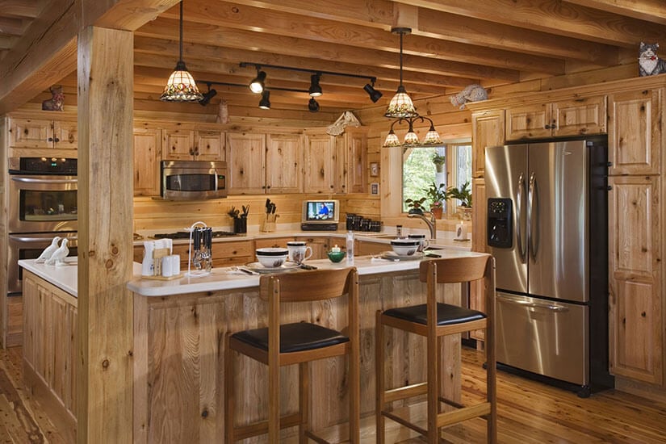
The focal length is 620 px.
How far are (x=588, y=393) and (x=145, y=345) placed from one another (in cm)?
315

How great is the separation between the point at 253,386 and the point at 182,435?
1.40 feet

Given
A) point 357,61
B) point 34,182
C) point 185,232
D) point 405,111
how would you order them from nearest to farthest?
point 405,111, point 357,61, point 34,182, point 185,232

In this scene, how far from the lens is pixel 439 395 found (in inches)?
153

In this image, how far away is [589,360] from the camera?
4461 millimetres

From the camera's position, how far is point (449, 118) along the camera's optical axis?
637 centimetres

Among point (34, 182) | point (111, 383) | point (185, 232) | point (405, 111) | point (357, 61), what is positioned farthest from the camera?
point (185, 232)

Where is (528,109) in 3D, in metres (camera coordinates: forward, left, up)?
(4.97, -1.57, 0.90)

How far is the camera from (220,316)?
319 cm

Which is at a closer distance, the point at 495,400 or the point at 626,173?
the point at 495,400

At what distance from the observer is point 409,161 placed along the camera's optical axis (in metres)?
7.03

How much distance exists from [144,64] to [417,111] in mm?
3057

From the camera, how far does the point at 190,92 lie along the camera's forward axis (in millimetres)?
3195

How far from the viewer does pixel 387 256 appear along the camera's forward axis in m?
3.96

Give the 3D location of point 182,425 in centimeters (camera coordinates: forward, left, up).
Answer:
(309, 75, -101)

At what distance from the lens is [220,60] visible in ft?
15.6

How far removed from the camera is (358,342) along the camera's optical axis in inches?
120

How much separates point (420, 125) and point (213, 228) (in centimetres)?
258

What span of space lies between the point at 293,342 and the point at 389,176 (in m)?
4.40

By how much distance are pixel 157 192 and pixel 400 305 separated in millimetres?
3493

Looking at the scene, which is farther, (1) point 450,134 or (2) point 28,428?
(1) point 450,134

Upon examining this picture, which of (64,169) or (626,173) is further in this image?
(64,169)

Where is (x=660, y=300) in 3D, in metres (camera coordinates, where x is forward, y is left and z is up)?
(4.27, -2.26, -0.54)
